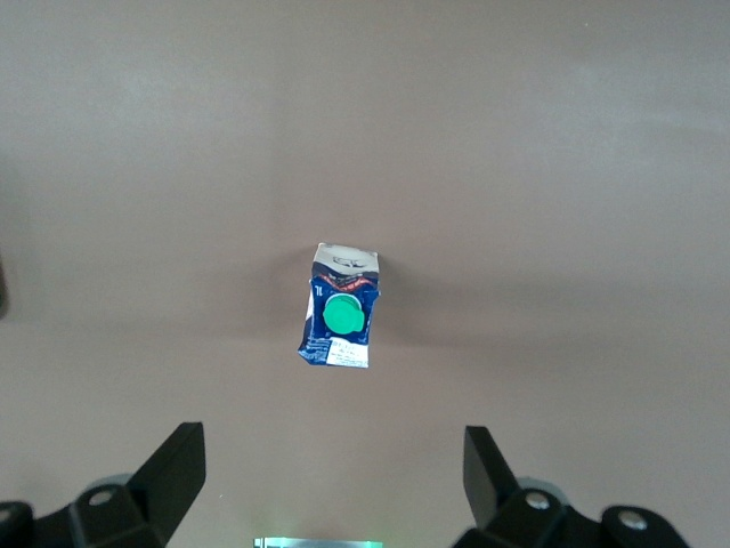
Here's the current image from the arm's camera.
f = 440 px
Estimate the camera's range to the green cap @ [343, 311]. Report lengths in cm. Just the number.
37.7
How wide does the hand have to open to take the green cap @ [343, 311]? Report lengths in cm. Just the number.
3.2
